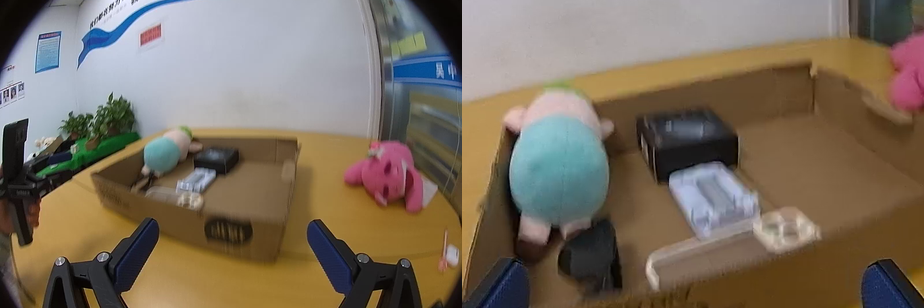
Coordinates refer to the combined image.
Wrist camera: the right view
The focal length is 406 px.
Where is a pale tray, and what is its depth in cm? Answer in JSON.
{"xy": [715, 203], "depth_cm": 37.7}
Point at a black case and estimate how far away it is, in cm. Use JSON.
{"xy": [689, 144], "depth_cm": 43.1}
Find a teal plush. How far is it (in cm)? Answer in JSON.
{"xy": [560, 176], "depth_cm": 32.8}
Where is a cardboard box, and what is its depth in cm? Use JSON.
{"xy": [834, 282], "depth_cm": 25.1}
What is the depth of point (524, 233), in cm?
33.7
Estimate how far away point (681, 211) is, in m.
0.40
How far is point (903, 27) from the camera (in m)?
1.03
